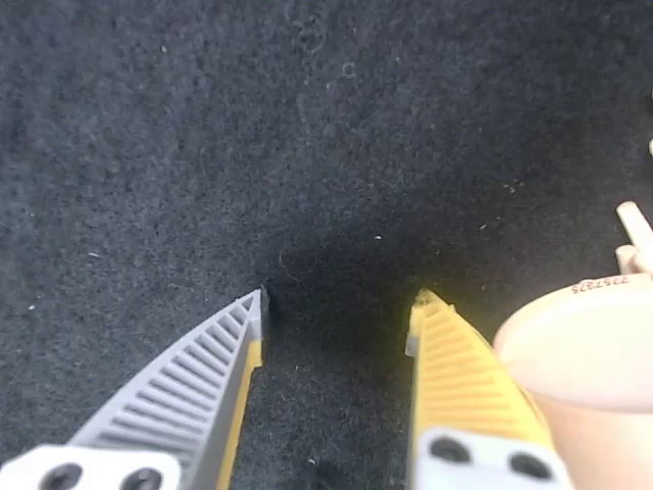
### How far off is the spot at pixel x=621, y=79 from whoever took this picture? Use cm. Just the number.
11.1

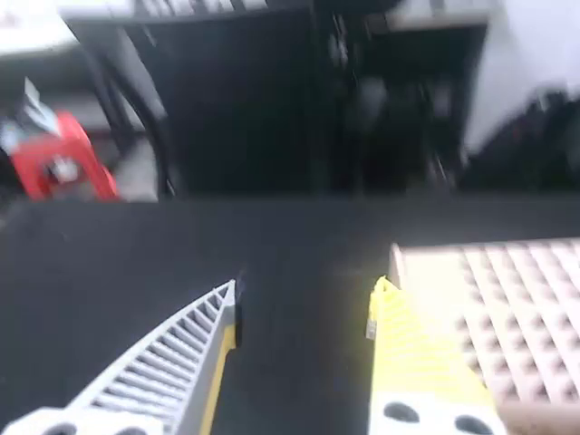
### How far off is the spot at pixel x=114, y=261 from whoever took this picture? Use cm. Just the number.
48.9

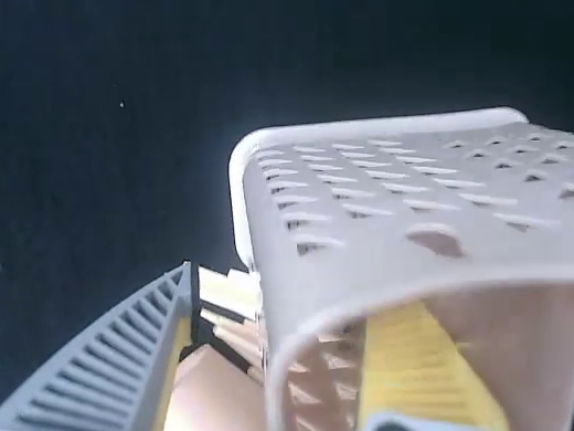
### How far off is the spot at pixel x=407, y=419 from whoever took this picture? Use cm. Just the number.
7.9

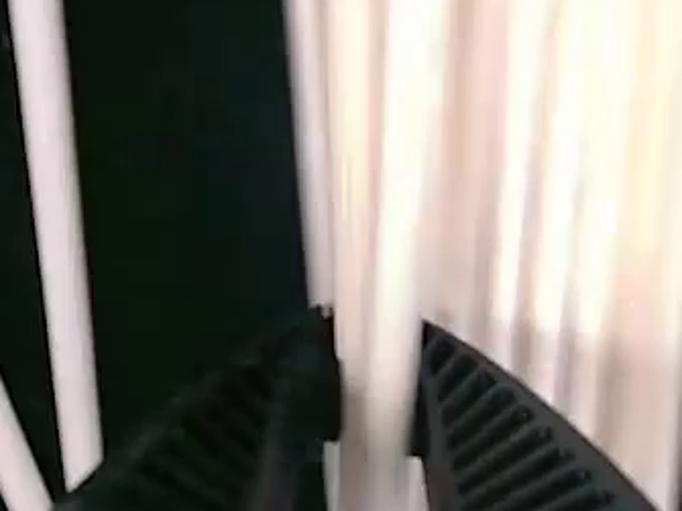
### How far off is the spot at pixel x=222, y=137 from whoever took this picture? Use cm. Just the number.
12.1

